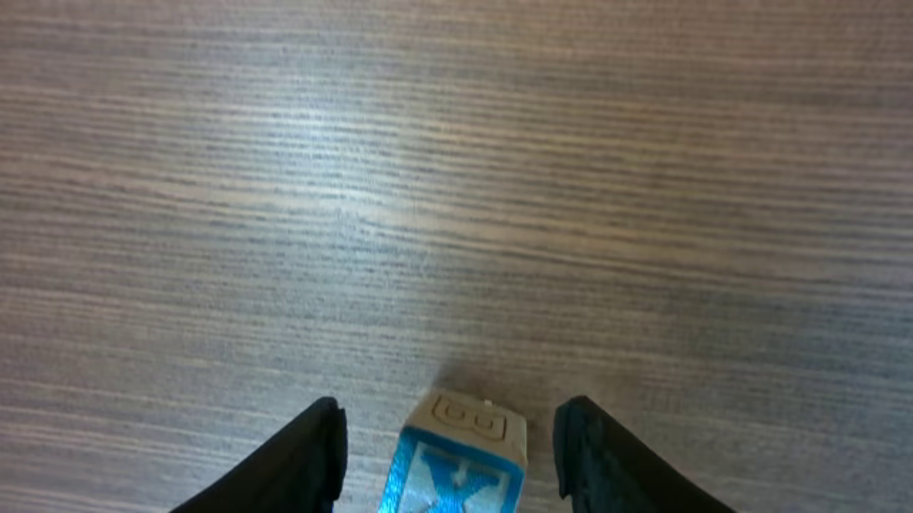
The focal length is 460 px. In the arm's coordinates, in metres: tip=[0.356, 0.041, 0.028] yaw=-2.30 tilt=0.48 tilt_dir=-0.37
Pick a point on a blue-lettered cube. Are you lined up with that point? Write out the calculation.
Blue-lettered cube: pixel (458, 468)
Spot straight below the gripper: (477, 375)
Gap right in the image ≈ 0.001 m
Gap up in the image ≈ -0.013 m
Image right, in the arm's axes = (cos(yaw), sin(yaw)) = (cos(-2.30), sin(-2.30)) = (-0.666, -0.746)
Image up, in the arm's axes = (-sin(yaw), cos(yaw)) = (0.746, -0.666)
Move = gap right * image right + gap up * image up = 0.001 * (-0.666, -0.746) + (-0.013) * (0.746, -0.666) = (-0.010, 0.008) m
Goal = tip + move = (0.356, 0.041) + (-0.010, 0.008) = (0.346, 0.049) m
Length of the move = sqrt((-0.010)^2 + 0.008^2) = 0.013 m
Lined up (within 0.02 m)? 0.013 < 0.02, so yes
